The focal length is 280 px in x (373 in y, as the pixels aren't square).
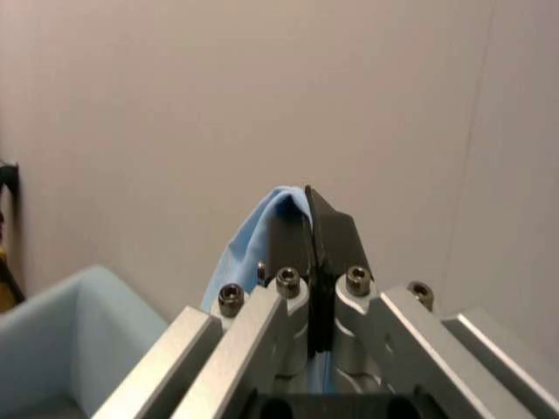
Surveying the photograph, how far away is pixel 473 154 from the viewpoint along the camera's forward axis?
0.443 metres

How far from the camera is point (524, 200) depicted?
408 mm

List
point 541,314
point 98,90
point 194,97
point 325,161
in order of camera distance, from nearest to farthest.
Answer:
1. point 541,314
2. point 325,161
3. point 194,97
4. point 98,90

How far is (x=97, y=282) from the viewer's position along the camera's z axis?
43.13 inches

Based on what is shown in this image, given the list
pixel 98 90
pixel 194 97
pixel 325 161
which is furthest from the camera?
pixel 98 90

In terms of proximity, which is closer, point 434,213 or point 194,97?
point 434,213

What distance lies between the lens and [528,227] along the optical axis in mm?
406

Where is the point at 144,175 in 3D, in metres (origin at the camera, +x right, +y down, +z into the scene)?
(-0.495, -0.098, 1.058)

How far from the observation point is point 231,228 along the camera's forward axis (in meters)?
0.784

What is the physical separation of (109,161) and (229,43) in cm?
77.6

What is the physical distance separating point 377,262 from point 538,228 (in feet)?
0.776

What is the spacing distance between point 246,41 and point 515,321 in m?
0.695

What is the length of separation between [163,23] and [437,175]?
35.32 inches

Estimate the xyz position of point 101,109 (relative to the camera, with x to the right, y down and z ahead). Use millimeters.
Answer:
(-773, -335, 1242)

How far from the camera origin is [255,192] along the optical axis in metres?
0.726

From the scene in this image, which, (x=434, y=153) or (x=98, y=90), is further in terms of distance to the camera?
(x=98, y=90)

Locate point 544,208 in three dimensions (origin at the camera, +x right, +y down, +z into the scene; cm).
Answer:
(37.9, -0.2, 39.5)

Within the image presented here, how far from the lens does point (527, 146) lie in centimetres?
40.3

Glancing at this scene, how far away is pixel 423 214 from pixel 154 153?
0.881 metres

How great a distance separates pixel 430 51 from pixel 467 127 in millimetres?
115

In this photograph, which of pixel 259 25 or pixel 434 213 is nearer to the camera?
pixel 434 213

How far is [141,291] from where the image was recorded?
1.114 meters

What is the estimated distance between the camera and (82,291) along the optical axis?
1.092 meters
